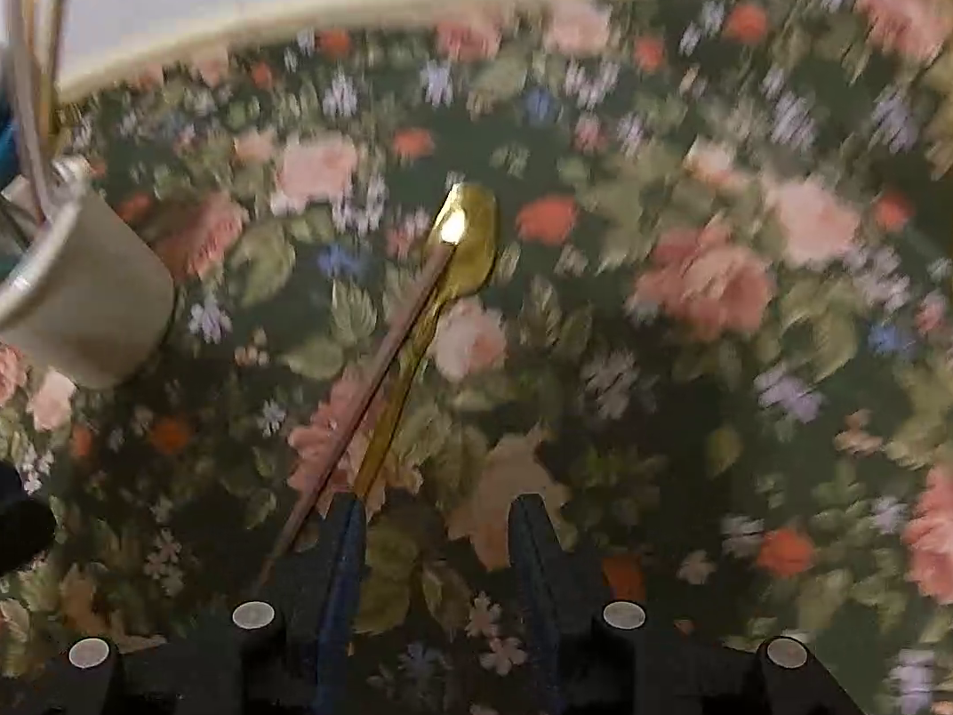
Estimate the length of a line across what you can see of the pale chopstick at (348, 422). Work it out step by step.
True span ~ 16.6 cm
Endpoints: (258, 588), (447, 243)
Apparent span = sqrt((447 - 258)**2 + (588 - 243)**2) = 393 px
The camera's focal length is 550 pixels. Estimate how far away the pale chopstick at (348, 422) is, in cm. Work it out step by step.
Distance from the camera = focal length * true span / apparent span = 550 * 16.6 / 393 = 23.2 cm
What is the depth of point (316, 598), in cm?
8.3
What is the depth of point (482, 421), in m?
0.210
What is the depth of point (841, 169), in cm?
21.2
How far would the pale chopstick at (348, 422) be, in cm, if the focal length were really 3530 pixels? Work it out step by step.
Distance from the camera = focal length * true span / apparent span = 3530 * 16.6 / 393 = 149.1 cm
